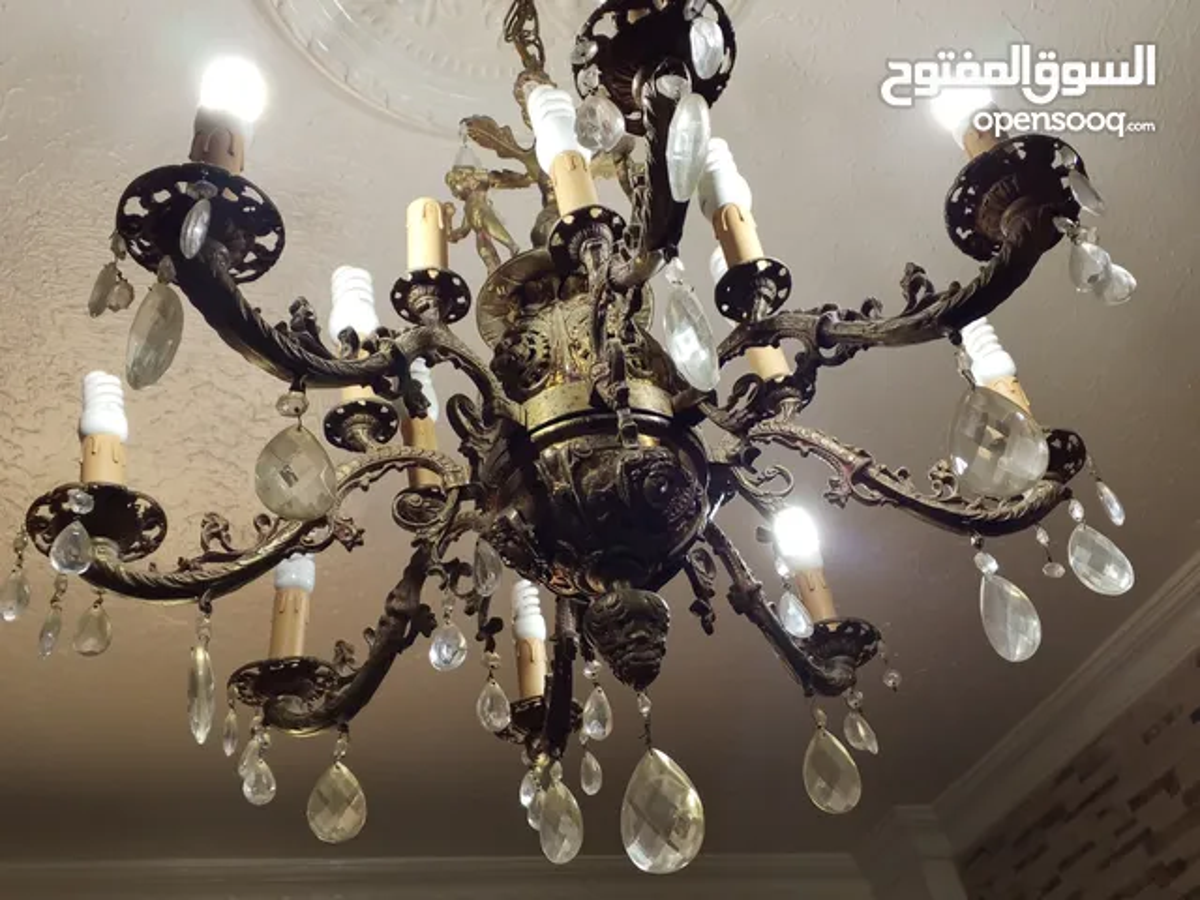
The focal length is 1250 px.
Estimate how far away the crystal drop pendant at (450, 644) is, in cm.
92.3
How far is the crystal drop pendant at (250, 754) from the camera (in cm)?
109.5
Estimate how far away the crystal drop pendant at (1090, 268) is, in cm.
77.4
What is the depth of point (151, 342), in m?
0.63
